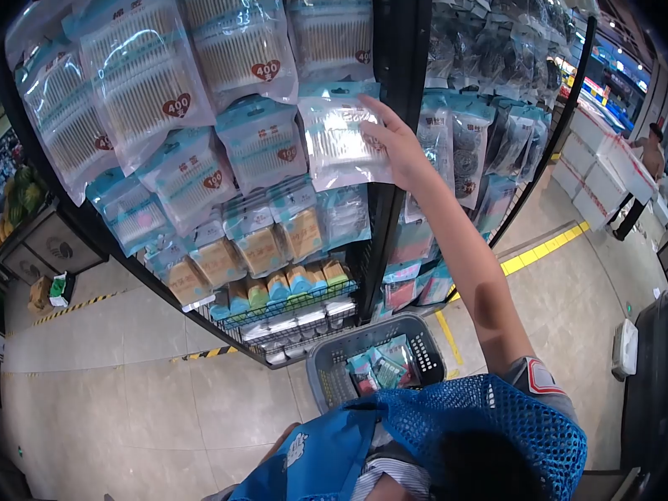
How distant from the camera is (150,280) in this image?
0.410m

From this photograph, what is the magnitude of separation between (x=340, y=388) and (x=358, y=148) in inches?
47.01

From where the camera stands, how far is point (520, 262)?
62.47 inches

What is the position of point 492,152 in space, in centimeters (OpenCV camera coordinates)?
(39.5, -24.5, 51.4)

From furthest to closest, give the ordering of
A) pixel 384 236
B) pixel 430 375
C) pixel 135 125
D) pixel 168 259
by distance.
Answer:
1. pixel 430 375
2. pixel 384 236
3. pixel 168 259
4. pixel 135 125

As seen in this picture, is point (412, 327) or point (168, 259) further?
point (412, 327)

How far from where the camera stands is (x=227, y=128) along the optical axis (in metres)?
0.296

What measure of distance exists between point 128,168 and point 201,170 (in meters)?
0.107

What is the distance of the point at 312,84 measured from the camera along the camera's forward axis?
0.889ft

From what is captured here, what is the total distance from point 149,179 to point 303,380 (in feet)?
4.218

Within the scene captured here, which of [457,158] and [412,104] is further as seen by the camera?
[457,158]

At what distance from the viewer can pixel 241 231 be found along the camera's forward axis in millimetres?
431

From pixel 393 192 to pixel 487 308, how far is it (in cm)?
26.0

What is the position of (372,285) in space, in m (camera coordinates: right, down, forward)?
(0.112, 0.102, 0.738)

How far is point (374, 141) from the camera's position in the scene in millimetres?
293

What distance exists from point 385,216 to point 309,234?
156mm

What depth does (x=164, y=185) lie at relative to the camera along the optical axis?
27.7cm

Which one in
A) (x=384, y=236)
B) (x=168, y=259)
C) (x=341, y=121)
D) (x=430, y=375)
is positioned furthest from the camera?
(x=430, y=375)

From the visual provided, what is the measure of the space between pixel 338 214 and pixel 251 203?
0.183m

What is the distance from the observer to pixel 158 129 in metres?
0.202

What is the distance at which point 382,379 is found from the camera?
3.477 ft

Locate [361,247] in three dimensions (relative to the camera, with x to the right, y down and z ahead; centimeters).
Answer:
(7.8, -0.7, 72.9)
